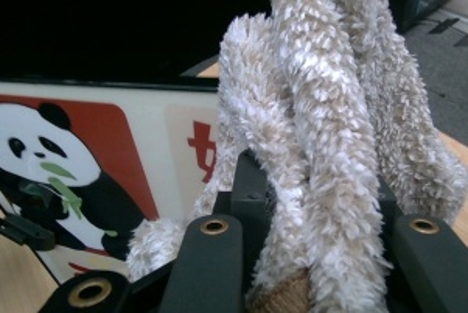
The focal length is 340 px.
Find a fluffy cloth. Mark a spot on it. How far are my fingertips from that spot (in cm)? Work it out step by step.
Where the fingertips would meet: at (297, 175), depth ≈ 11.2 cm
Fluffy cloth: at (324, 97), depth ≈ 7.9 cm
Ahead = object depth - fingertip depth = 7.9 - 11.2 = -3.3 cm
Right of the fingertips ≈ 0.4 cm
Down from the fingertips ≈ -2.0 cm
Total distance = √(ahead² + right² + down²) = √((-3.3)² + 0.4² + (-2.0)²) = 3.9 cm
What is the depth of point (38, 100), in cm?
18.7
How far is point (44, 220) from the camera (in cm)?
26.4
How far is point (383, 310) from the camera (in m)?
0.067
